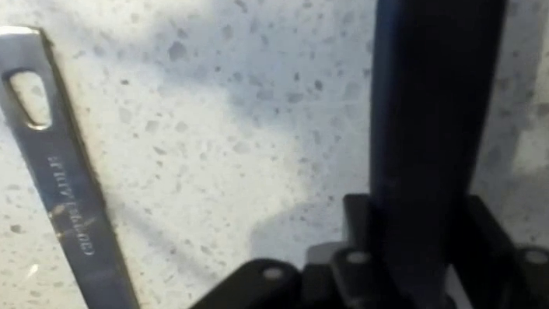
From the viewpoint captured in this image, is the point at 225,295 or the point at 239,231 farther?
the point at 239,231

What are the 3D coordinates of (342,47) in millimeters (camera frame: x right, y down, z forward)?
(19, -30, 159)

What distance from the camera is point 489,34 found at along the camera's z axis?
0.395 ft

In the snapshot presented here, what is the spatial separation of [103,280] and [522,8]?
6.32 inches

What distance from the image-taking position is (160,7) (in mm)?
160

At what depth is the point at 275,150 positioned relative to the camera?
175 mm

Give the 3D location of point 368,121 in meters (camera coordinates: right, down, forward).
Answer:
(0.028, -0.010, 0.167)

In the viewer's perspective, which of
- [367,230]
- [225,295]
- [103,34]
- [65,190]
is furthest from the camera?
[65,190]

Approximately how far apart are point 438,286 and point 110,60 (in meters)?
0.115

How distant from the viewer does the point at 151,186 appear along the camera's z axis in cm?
18.6

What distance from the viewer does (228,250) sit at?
0.193 meters

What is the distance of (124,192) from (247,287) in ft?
0.287

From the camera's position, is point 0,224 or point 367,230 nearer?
point 367,230

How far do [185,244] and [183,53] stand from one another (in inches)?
2.59

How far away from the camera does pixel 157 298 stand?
0.206 m

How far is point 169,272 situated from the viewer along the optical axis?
200mm

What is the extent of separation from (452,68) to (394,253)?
0.057 m

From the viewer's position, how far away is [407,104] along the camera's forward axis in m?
0.131

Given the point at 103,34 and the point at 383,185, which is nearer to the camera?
the point at 383,185

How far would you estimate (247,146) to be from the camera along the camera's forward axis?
17.6cm

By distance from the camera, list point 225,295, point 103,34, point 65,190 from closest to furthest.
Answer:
point 225,295 → point 103,34 → point 65,190

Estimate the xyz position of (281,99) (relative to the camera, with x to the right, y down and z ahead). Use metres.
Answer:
(0.002, -0.016, 0.167)

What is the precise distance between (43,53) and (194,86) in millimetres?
44
